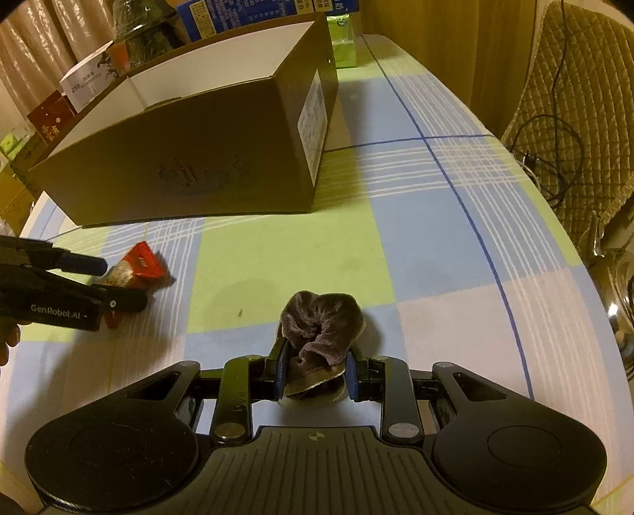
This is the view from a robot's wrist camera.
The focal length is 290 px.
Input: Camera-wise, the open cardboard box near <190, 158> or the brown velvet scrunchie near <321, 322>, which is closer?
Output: the brown velvet scrunchie
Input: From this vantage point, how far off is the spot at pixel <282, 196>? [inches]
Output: 8.9 in
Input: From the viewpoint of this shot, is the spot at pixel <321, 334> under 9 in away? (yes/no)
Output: yes
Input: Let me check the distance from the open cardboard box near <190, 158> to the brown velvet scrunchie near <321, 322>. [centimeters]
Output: 16.1 cm
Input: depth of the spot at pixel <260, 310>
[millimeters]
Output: 200 mm
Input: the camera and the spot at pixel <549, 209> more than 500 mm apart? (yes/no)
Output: no
